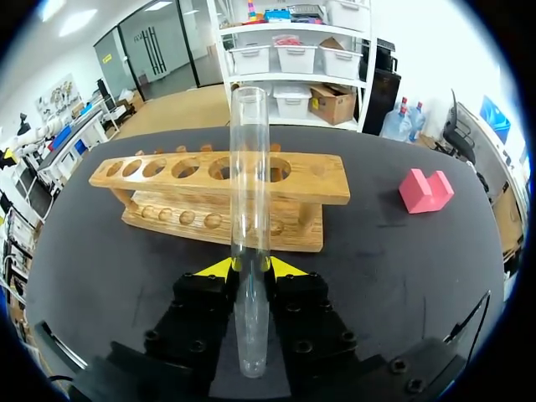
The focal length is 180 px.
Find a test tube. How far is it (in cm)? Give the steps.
Location: (249, 133)
Edges: (231, 232), (269, 232)
Span in pixels = 269 - 231 = 38 px
Real span ≈ 2.0 cm
Distance = focal length × real span / span in pixels = 180 × 2.0 / 38 = 9.5 cm
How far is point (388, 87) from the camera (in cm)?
101.0
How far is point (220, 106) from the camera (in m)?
2.11
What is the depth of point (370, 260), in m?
0.14
